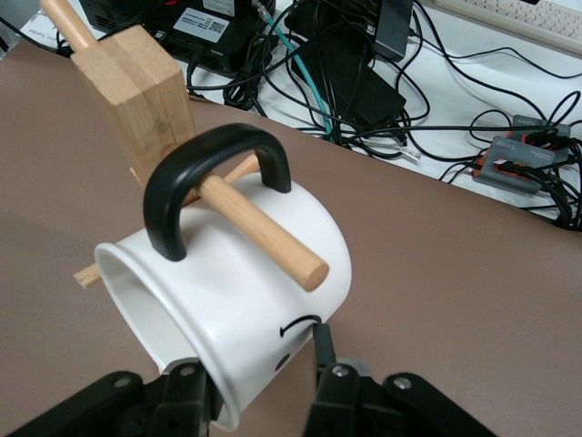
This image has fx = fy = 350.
Find the distance between the spot at pixel (36, 240) and the camera. Use inches. Just the number.
17
How much depth separates the spot at pixel (139, 160) from the spot at pixel (539, 392)? Use inches. Just the number.
11
Tell me how far into the scene the spot at pixel (386, 64) sits, measured from the camera. Use inches. Just the number.
24
From the camera's viewpoint, is the spot at pixel (254, 144) closer in than the spot at pixel (37, 93)? True or false?
True.
Could you estimate how far the spot at pixel (134, 401) is from the camera? Use inches. Just the number.
4
Measure how far the spot at pixel (37, 93) and the spot at pixel (139, 160) are from each other. Use inches. Just the number.
20
